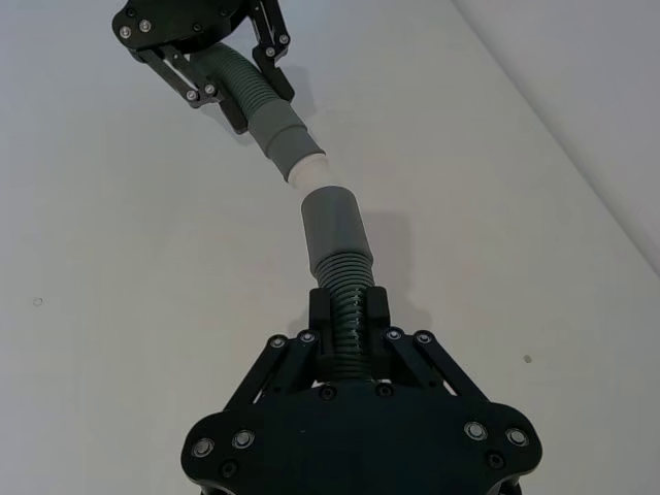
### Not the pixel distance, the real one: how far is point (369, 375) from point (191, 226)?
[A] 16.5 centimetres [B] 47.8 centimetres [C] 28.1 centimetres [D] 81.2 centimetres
A

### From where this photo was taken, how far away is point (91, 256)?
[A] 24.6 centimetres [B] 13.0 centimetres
A

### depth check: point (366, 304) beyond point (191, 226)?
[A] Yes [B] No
B

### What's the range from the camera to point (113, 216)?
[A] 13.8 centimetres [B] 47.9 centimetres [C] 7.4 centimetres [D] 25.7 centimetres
D

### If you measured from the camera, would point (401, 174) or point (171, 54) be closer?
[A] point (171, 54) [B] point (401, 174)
A

